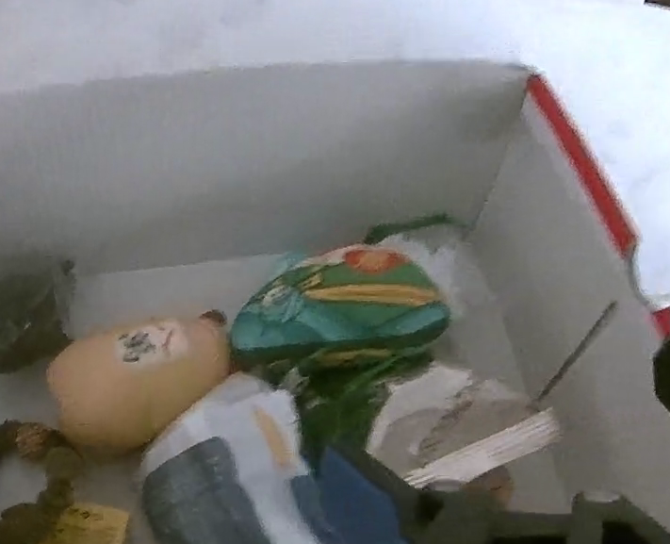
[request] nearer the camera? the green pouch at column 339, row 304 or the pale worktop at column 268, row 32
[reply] The green pouch.
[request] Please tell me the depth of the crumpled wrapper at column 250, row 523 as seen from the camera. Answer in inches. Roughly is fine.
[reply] 9 inches.
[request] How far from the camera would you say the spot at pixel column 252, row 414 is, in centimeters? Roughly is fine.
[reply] 22 centimeters.
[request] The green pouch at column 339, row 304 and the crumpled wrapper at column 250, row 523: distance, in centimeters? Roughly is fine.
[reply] 8 centimeters.
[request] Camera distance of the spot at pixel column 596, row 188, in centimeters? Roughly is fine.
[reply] 26 centimeters.
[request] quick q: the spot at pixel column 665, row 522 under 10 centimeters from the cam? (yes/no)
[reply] No.
